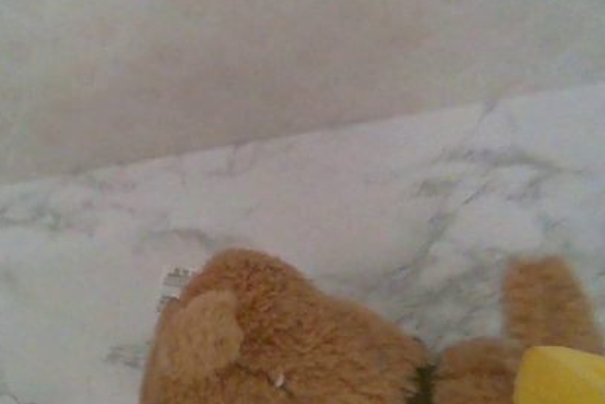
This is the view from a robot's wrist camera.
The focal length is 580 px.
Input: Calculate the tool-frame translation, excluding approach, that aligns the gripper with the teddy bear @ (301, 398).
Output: Right: 30 millimeters and down: 128 millimeters.
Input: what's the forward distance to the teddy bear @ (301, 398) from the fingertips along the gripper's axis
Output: Approximately 112 millimeters.
